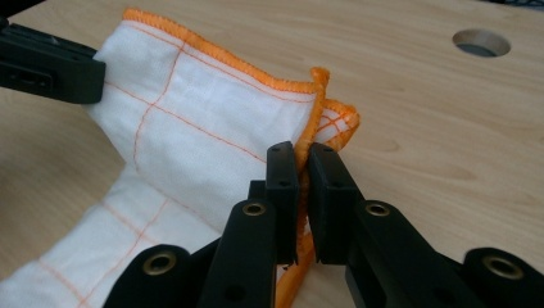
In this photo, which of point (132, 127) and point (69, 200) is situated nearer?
point (132, 127)

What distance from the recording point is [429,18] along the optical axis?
30.5cm

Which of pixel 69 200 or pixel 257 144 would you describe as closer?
pixel 257 144

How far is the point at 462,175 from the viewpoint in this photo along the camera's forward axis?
18.6 cm

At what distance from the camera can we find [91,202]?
0.197 metres

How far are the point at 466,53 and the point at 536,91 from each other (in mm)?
66

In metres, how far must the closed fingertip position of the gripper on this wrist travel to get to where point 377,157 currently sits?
0.111

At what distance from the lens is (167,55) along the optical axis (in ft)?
0.413

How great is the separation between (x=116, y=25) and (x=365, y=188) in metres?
0.365

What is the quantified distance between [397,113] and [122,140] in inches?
7.75

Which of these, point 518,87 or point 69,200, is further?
point 518,87

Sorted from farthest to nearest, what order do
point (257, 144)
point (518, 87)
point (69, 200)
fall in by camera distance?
1. point (518, 87)
2. point (69, 200)
3. point (257, 144)

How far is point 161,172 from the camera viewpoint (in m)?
0.118

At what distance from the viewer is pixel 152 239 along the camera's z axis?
16.5cm

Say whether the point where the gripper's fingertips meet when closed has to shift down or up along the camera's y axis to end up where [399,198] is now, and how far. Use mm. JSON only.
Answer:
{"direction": "down", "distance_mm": 22}

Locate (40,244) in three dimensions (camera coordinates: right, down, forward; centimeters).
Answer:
(-15.0, 5.9, 18.0)

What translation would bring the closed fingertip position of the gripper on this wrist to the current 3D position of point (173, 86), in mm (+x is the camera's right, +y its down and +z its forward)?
(-53, -37, 13)

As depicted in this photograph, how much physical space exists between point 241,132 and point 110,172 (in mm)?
154

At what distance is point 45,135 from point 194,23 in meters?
0.200

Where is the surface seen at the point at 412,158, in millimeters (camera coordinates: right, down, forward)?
(100, 3, 197)

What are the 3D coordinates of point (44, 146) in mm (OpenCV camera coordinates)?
(-191, -6, 233)

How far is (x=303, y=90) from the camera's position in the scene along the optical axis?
0.113m

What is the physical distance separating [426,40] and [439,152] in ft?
0.475

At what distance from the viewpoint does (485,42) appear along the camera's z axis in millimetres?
287

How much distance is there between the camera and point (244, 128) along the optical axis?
107 mm

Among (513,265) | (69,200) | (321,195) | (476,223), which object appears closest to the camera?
(513,265)

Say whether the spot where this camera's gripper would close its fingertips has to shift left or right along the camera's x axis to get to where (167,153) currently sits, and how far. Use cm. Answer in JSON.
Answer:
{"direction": "left", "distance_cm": 5.1}
